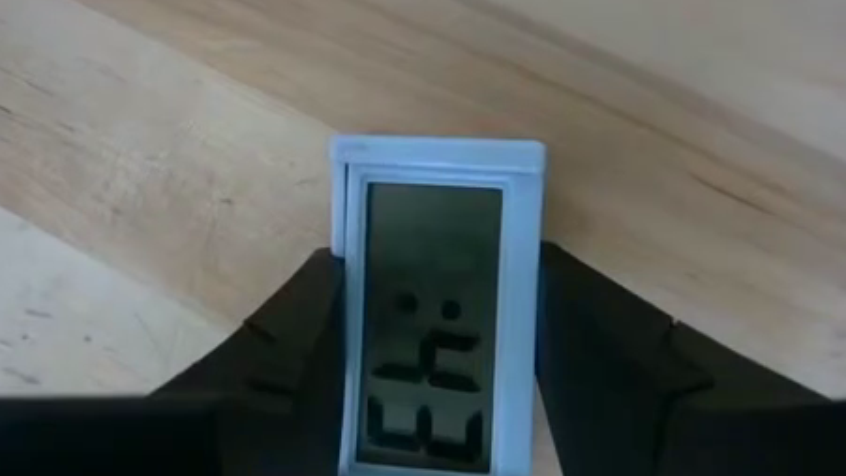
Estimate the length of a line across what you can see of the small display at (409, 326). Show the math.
Actual span ≈ 2.0 cm
Opposite edges: (364, 324), (493, 330)
Span in pixels = √((493 - 364)² + (330 - 324)²) = 129 px
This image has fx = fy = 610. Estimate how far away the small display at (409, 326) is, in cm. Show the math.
Distance from the camera = focal length × actual span / span in pixels = 610 × 2.0 / 129 = 9.5 cm
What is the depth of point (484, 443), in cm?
9.2
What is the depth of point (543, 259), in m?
0.095
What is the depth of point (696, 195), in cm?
9.5
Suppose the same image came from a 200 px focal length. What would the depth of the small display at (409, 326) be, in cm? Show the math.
Distance from the camera = focal length × actual span / span in pixels = 200 × 2.0 / 129 = 3.1 cm
